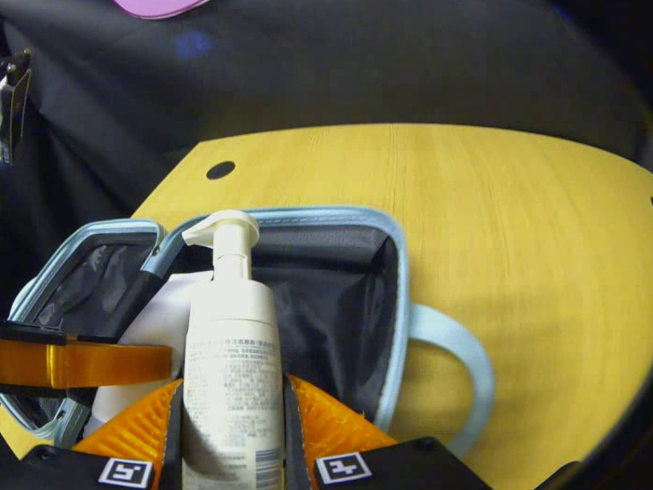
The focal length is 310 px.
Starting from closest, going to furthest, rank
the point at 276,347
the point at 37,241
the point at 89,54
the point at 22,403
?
the point at 276,347
the point at 22,403
the point at 89,54
the point at 37,241

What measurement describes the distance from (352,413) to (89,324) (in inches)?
13.06

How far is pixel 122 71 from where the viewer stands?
0.449 metres

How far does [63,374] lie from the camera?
90 mm

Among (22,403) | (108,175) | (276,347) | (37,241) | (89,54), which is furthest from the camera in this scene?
(108,175)

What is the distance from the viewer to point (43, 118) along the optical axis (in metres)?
0.493

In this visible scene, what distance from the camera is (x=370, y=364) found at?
19.9 centimetres

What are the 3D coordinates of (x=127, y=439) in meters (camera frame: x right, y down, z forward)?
(-0.060, 0.076, 0.063)

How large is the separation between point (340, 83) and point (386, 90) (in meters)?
0.083

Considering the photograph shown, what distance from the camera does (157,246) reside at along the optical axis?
0.276 m

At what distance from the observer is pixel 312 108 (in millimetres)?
532

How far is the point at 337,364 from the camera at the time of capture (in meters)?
0.220

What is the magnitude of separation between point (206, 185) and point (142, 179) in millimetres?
444

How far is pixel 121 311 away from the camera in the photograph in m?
0.215

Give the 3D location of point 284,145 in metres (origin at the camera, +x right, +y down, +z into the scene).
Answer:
(-0.071, -0.216, 0.544)

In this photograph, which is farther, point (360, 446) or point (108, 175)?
point (108, 175)

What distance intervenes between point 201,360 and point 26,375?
9.5 centimetres

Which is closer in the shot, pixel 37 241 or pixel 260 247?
pixel 260 247

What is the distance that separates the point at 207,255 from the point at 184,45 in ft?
1.616

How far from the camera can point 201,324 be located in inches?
4.58

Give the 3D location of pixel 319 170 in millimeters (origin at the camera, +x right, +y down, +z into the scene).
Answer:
(-5, -130, 457)

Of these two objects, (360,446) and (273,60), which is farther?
(273,60)

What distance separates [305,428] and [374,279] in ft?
0.605
